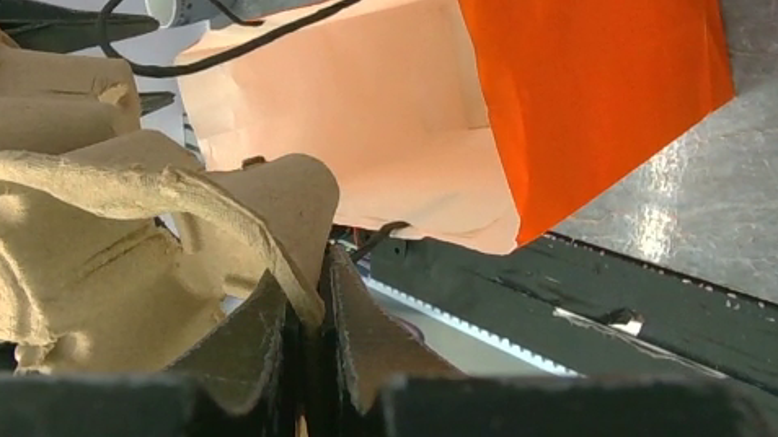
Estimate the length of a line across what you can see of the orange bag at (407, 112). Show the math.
Real span ~ 32.9 cm
Opposite edges: (200, 139), (729, 72)
Span in pixels = sqrt((729 - 200)**2 + (139 - 72)**2) = 533 px
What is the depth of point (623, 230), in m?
0.48
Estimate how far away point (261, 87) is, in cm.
40.2
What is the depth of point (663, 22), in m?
0.33
